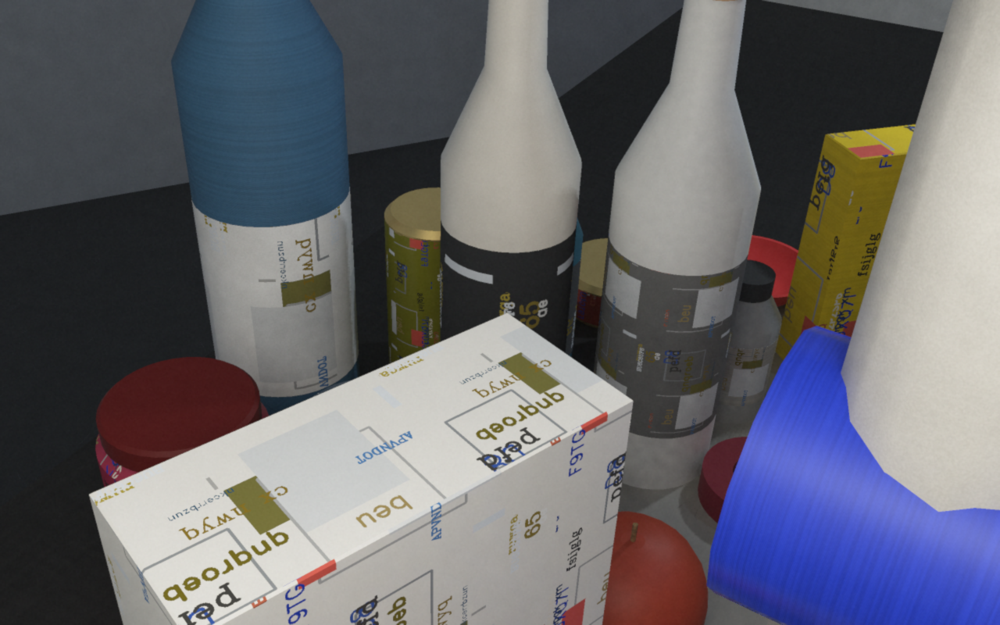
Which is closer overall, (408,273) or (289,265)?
(289,265)

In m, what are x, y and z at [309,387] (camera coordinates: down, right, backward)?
(0.045, -0.114, -0.599)

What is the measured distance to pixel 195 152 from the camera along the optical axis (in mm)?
522

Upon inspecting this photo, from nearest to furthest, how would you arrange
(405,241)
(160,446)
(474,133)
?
1. (160,446)
2. (474,133)
3. (405,241)

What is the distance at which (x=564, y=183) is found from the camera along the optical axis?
519 millimetres

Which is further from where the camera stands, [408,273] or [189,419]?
[408,273]

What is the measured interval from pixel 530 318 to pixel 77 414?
5.558ft

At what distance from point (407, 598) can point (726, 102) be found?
300mm

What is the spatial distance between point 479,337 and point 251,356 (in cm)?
26.3

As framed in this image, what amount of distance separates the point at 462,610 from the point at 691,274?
25.0 centimetres

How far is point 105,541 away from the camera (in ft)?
0.961

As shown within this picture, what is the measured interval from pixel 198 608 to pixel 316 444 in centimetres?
6.7

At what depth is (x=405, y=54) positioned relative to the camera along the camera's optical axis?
296.4cm

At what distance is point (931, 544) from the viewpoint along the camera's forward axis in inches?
10.35

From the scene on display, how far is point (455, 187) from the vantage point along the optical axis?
1.715 ft

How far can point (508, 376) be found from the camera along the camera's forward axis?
13.40 inches

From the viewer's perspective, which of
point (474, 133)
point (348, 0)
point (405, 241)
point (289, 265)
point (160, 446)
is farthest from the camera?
point (348, 0)

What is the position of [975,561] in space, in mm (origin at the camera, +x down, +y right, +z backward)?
(64, 122, -258)

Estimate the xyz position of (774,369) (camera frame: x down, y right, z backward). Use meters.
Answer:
(0.040, 0.193, -0.704)

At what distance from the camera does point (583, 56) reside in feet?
10.706

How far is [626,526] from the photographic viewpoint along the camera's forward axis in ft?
1.555

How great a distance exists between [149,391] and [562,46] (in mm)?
2875
